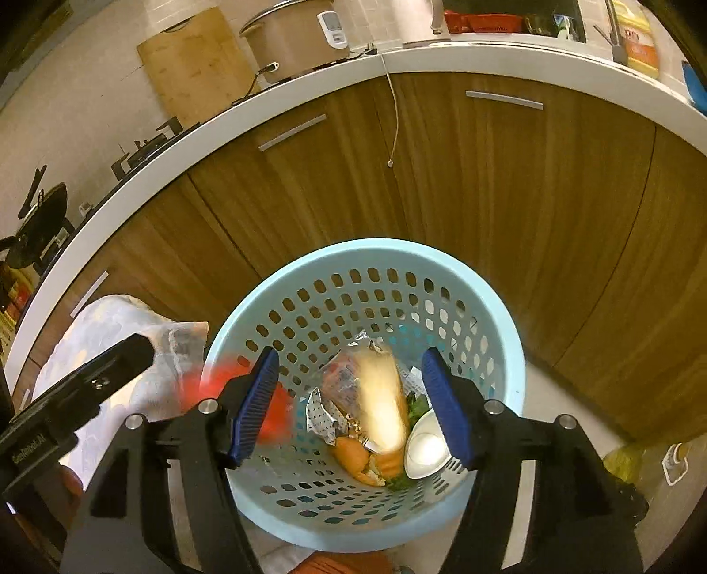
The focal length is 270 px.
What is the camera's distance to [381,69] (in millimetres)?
423

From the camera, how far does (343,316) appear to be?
33.1cm

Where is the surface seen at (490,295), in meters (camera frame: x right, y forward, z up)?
(0.104, 0.186, -0.006)

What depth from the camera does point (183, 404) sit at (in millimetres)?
193

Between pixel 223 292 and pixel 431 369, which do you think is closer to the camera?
pixel 431 369

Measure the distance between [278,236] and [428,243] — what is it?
1.529ft

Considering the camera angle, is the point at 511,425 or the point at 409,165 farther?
the point at 409,165

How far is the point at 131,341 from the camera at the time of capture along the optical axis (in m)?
0.097

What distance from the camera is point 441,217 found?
0.666m

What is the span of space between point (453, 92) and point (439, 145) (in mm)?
139

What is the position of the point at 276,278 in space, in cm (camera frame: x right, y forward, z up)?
(-7.9, 27.7, 0.9)

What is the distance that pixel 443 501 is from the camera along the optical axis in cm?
11.0

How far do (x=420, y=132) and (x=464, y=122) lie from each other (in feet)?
0.429

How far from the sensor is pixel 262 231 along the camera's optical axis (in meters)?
0.509

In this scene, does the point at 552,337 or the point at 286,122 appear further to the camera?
the point at 552,337

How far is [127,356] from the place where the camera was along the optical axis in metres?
0.093

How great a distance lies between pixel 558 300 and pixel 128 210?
842mm
